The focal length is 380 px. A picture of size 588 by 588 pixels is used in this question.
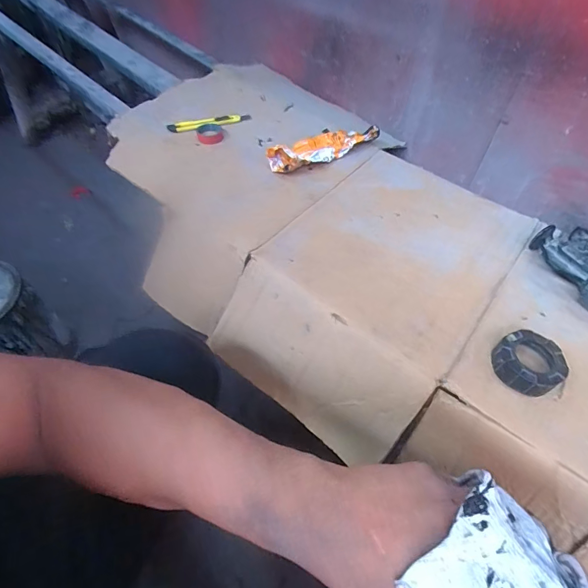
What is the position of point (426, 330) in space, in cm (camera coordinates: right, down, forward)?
(15.3, 4.2, 43.8)

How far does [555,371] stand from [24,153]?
138.0 cm

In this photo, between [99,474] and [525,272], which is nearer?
[99,474]

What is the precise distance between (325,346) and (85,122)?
1134 mm

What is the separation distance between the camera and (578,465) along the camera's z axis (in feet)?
1.167

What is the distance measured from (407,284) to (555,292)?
0.188 m

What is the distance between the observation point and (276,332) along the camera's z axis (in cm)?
47.3

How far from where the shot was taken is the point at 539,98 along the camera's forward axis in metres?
0.567

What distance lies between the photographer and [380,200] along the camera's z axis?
0.572 meters

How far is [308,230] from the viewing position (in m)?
0.525

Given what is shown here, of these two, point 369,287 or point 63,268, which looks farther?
point 63,268

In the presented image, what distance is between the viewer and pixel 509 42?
551mm

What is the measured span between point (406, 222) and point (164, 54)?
75.4 centimetres

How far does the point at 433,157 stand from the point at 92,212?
0.834m

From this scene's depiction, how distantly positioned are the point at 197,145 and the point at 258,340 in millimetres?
346

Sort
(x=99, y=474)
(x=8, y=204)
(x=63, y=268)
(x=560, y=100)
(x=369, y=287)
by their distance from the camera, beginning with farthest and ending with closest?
(x=8, y=204)
(x=63, y=268)
(x=560, y=100)
(x=369, y=287)
(x=99, y=474)

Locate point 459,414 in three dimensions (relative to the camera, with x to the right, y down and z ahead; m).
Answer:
(0.172, 0.125, 0.394)

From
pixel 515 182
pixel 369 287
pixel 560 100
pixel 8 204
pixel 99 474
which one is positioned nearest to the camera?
pixel 99 474

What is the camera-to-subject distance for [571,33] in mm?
500

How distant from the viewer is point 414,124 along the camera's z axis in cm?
71.7

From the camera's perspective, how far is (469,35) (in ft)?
1.890

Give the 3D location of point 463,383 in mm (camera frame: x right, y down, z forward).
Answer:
(178, 95, 397)
